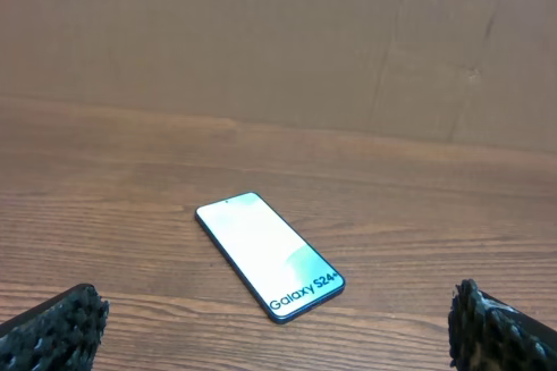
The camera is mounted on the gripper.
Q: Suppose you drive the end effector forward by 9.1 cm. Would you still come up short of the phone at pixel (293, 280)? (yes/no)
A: yes
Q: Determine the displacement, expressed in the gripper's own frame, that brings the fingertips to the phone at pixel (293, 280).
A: right by 0.9 cm, down by 14.6 cm, forward by 17.0 cm
